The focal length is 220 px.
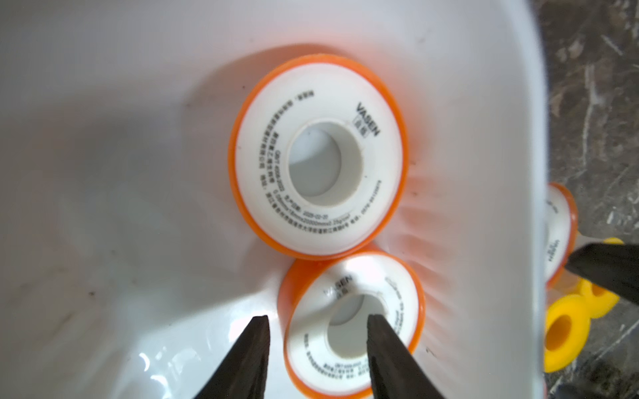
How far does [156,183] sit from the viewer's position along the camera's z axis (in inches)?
3.63

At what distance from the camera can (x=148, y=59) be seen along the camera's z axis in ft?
0.280

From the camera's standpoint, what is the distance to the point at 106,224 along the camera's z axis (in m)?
0.090

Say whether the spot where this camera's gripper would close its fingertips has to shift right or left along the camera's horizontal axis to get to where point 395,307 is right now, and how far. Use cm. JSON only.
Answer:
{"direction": "right", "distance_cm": 3.8}

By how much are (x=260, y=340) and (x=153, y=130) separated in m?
0.087

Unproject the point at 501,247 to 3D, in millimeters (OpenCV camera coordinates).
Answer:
(62, 15, 75)

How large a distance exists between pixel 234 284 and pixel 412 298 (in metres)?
0.087

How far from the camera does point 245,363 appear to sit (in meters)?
0.068

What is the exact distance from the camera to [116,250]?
9.2 cm

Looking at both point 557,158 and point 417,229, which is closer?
point 417,229

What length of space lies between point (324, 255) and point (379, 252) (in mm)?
27

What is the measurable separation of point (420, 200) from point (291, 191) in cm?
6.0

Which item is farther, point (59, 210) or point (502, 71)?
point (59, 210)

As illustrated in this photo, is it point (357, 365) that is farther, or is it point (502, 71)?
point (357, 365)

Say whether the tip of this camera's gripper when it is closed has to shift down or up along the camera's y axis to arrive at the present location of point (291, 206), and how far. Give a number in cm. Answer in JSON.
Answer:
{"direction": "up", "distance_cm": 4.8}

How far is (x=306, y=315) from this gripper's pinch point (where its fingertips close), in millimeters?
6

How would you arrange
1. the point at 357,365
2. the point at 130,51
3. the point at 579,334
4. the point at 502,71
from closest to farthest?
1. the point at 502,71
2. the point at 130,51
3. the point at 357,365
4. the point at 579,334

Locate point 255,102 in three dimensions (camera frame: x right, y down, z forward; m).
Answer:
(-0.020, -0.030, 0.074)

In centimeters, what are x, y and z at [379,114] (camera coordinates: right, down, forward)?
(2.5, -3.1, 8.9)

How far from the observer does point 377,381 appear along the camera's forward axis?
0.082m

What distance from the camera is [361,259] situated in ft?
0.320

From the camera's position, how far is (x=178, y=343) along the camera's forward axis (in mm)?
104

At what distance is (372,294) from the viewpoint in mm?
104

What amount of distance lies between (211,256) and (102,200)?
0.046m

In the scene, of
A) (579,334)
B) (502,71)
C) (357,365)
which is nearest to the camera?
(502,71)

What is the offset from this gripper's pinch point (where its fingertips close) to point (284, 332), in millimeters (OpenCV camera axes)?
(-14, 3, 0)

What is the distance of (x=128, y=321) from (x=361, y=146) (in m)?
0.122
